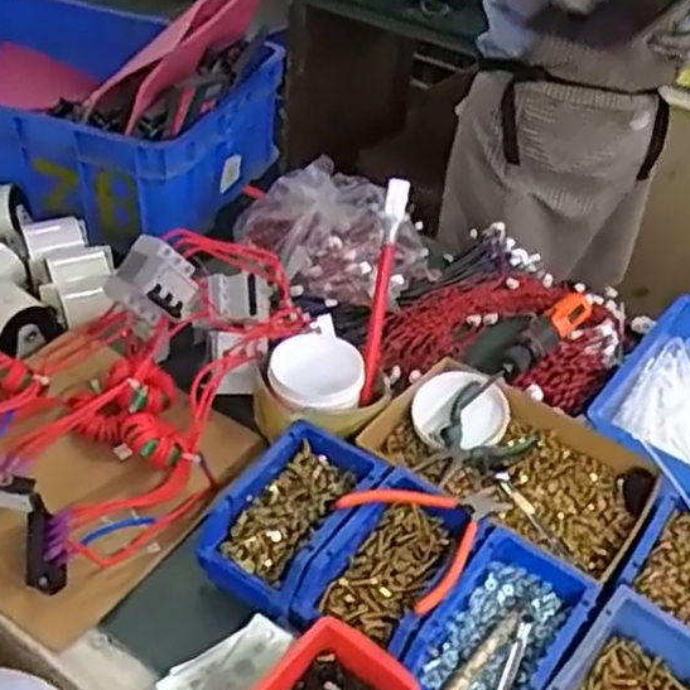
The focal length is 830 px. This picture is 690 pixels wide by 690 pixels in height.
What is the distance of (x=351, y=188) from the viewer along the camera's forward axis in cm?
105.8

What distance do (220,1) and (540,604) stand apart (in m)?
0.92

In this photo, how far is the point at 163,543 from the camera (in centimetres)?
76.9

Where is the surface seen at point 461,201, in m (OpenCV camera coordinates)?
(0.209, -0.258, 1.474)

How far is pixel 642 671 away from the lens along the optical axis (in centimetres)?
67.5

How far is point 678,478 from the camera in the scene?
2.622 ft

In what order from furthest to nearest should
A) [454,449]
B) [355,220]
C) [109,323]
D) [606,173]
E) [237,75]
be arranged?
[606,173], [237,75], [355,220], [109,323], [454,449]

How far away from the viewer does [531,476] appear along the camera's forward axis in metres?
0.84

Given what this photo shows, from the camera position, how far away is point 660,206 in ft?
5.97

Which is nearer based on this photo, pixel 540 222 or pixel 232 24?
pixel 232 24

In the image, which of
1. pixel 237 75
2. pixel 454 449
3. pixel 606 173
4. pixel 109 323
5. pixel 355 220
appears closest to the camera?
pixel 454 449

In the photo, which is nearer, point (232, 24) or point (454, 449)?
point (454, 449)

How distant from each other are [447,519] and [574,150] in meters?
0.79

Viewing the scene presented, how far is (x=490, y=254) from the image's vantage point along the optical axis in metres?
1.19

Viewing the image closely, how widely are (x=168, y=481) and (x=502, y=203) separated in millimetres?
836

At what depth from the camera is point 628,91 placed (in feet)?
4.28

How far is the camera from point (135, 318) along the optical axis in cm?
90.4

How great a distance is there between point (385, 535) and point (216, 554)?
0.491 ft

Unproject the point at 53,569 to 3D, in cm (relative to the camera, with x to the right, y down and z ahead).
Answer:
(-24.7, 19.1, 71.9)

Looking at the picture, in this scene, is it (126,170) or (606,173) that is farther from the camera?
(606,173)

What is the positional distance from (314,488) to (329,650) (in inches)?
6.18

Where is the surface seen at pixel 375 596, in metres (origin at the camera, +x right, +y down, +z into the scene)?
(0.026, 0.213, 0.708)

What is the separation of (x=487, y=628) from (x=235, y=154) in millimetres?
830
